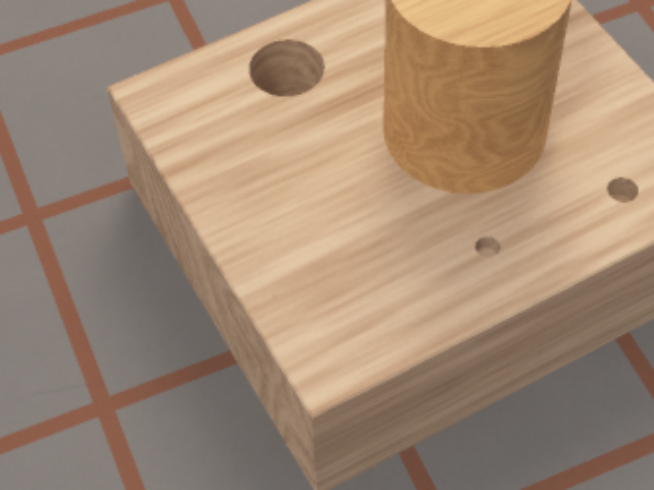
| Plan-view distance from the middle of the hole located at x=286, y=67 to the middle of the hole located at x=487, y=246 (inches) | 3 |
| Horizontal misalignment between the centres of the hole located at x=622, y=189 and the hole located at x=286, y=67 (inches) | 3 |
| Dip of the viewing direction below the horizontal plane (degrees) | 56 |
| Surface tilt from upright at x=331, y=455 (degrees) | 0 |
